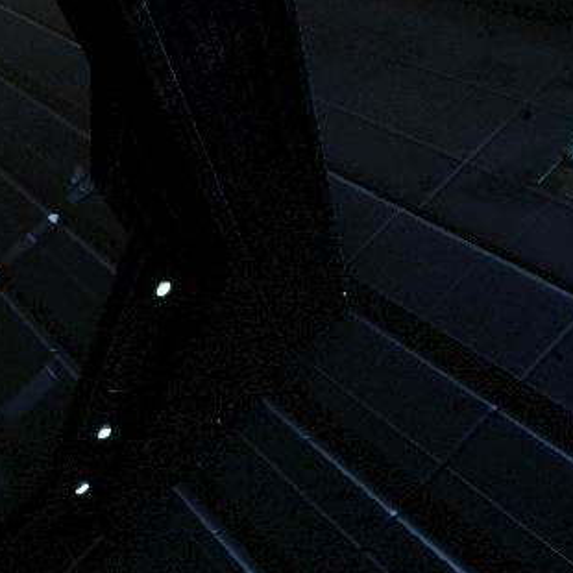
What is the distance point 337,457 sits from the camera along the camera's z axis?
4137mm

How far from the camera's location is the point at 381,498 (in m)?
3.93

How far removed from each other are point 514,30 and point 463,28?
45 centimetres

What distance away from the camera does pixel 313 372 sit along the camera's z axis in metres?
4.46

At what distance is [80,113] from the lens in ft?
22.5

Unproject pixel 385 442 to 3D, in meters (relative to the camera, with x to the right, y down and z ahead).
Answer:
(0.63, 1.07, 4.08)

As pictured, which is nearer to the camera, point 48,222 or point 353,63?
point 48,222

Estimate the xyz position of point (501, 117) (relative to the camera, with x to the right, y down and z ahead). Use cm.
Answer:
(174, -139, 573)

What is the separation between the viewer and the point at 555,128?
18.2ft

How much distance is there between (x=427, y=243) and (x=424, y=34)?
268 centimetres

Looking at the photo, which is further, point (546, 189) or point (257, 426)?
point (546, 189)

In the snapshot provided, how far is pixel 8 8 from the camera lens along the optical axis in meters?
9.18

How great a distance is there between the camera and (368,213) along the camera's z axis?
5168mm

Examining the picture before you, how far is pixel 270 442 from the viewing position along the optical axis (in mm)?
4205

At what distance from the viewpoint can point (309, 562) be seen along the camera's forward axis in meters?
3.72

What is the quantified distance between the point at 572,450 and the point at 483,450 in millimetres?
570

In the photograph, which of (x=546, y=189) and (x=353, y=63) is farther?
(x=353, y=63)

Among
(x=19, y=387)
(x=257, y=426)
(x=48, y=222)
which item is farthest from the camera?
(x=48, y=222)

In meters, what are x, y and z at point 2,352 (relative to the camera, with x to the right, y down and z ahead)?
(-2.66, 0.61, 5.11)

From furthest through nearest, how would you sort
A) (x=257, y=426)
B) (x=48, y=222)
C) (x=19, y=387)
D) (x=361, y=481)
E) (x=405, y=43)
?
(x=405, y=43) → (x=48, y=222) → (x=19, y=387) → (x=257, y=426) → (x=361, y=481)

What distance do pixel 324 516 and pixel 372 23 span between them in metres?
5.15

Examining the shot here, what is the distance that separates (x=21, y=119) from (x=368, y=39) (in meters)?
4.05

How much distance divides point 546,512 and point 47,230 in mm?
4998
